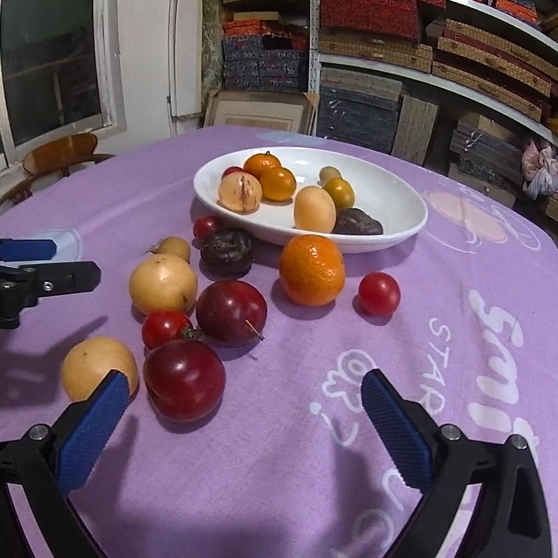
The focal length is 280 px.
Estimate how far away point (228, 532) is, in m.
0.095
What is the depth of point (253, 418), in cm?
14.0
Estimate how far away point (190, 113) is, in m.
1.393
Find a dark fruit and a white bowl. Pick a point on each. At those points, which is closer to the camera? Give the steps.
Dark fruit: at (226, 251), depth ≈ 21.3 cm
White bowl: at (388, 199), depth ≈ 30.5 cm
Comparison: 21.3 < 30.5
Answer: dark fruit
